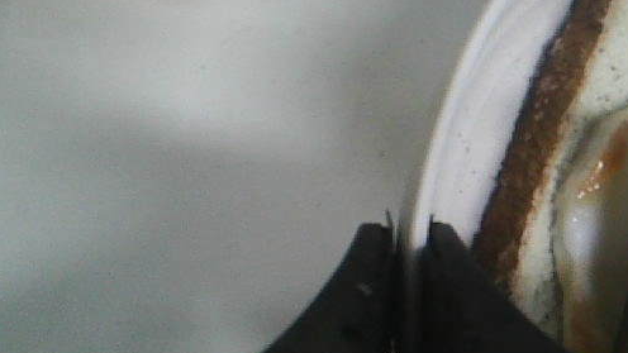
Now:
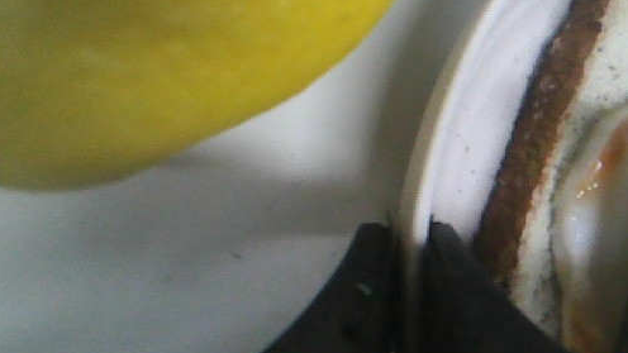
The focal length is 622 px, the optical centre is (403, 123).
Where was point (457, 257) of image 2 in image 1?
on the gripper
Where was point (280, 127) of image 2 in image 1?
out of view
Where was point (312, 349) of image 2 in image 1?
on the gripper
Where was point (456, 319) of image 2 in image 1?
on the gripper
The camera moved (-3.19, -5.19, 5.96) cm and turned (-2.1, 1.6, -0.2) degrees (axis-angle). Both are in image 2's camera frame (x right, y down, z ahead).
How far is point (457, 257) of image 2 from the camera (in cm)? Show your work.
Match in image 1: it moves with the camera, so can't triangulate
Depth by eye ≈ 9.8 cm
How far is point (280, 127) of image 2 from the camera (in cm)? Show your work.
Match in image 1: out of view, so can't triangulate
Depth by eye ≈ 13.4 cm
